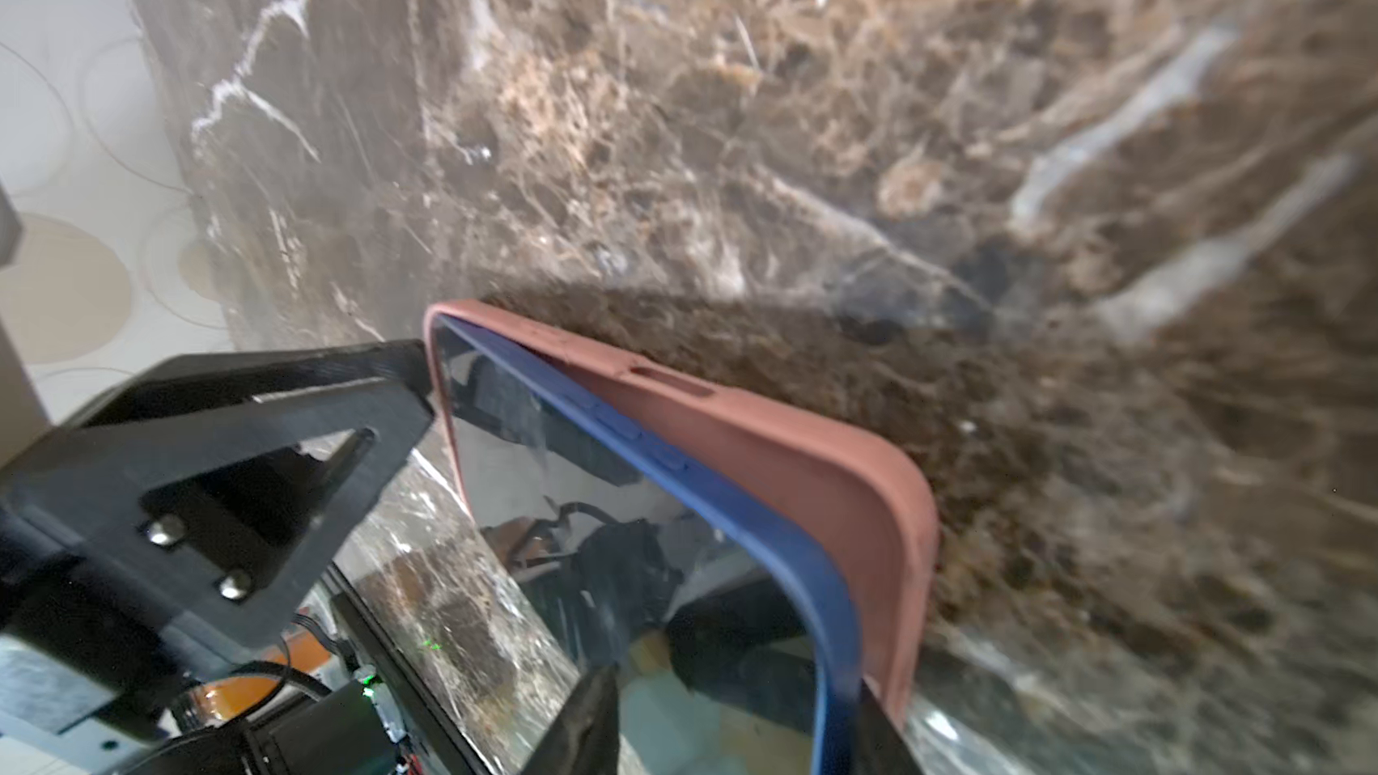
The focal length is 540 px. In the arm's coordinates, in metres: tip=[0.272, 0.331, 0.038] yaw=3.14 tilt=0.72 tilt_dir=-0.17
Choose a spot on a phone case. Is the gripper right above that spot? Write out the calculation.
Phone case: at (684, 479)
Spot straight below the gripper: (792, 611)
Offset right in the image ≈ -0.009 m
Offset up in the image ≈ 0.035 m
Image right, in the arm's axes = (cos(yaw), sin(yaw)) = (cos(3.14), sin(3.14)) = (-1.000, 0.002)
Image up, in the arm's axes = (-sin(yaw), cos(yaw)) = (-0.002, -1.000)
Move = offset right × image right + offset up × image up = -0.009 × (-1.000, 0.002) + 0.035 × (-0.002, -1.000) = (0.009, -0.035) m
Target = tip + move = (0.272, 0.331) + (0.009, -0.035) = (0.281, 0.296) m
Length of the move = √(0.009² + (-0.035)²) = 0.036 m
Lined up (within 0.02 m)? 0.036 ≥ 0.02, so no
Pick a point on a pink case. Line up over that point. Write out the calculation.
Pink case: at (884, 519)
Spot straight below the gripper: (792, 611)
Offset right in the image ≈ 0.020 m
Offset up in the image ≈ 0.033 m
Image right, in the arm's axes = (cos(yaw), sin(yaw)) = (cos(3.14), sin(3.14)) = (-1.000, 0.002)
Image up, in the arm's axes = (-sin(yaw), cos(yaw)) = (-0.002, -1.000)
Move = offset right × image right + offset up × image up = 0.020 × (-1.000, 0.002) + 0.033 × (-0.002, -1.000) = (-0.020, -0.033) m
Target = tip + move = (0.272, 0.331) + (-0.020, -0.033) = (0.252, 0.298) m
Length of the move = √((-0.020)² + (-0.033)²) = 0.039 m
Lined up before the move (within 0.02 m)? 0.039 ≥ 0.02, so no
